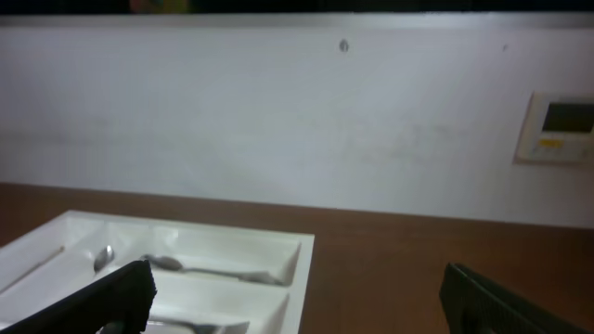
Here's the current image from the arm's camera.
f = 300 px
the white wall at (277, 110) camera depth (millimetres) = 613
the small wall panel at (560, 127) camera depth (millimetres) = 541
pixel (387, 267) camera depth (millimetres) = 475
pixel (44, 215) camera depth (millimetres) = 598
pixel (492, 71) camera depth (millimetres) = 539
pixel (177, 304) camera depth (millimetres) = 384
